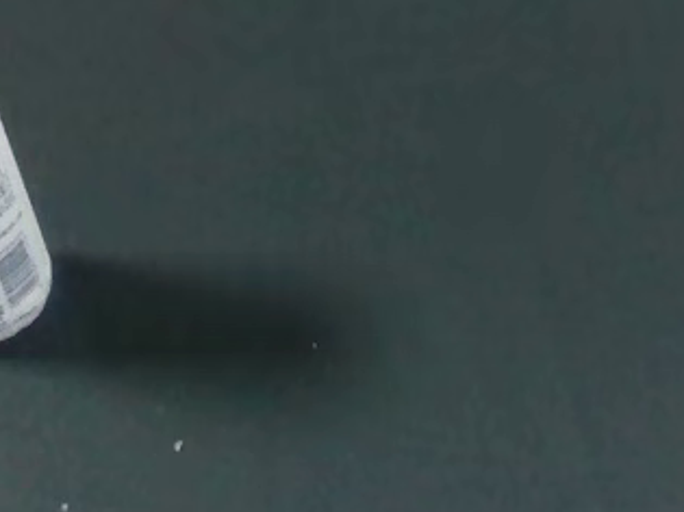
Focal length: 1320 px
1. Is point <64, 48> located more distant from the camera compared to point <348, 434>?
Yep
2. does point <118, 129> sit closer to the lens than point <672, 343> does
Nope
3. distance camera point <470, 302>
475 millimetres or so.
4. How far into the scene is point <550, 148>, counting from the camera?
529 millimetres, roughly.
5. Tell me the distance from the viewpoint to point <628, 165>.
Close to 521 millimetres.
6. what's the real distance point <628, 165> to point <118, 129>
Estimated: 204 millimetres.
